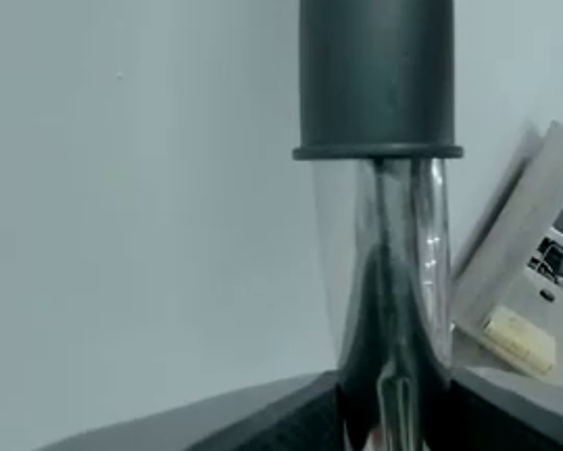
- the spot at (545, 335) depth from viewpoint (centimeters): 73.2
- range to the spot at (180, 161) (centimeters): 20.1
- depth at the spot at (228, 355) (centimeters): 33.7
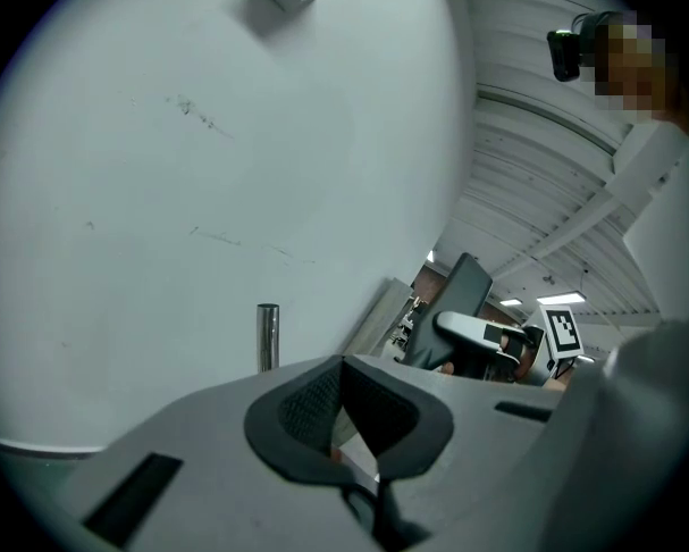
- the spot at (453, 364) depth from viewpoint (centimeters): 17.9
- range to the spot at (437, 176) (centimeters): 83.7
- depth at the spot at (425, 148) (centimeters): 58.0
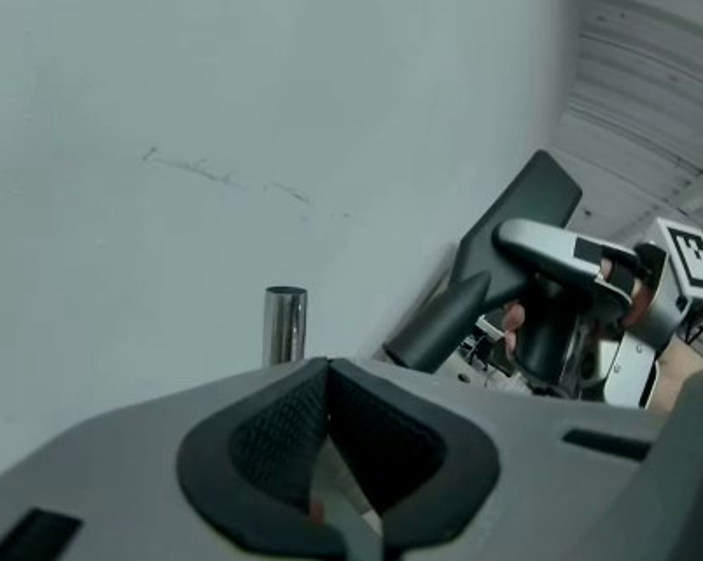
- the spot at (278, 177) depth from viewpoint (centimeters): 28.5
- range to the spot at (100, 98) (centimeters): 11.8
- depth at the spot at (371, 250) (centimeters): 54.1
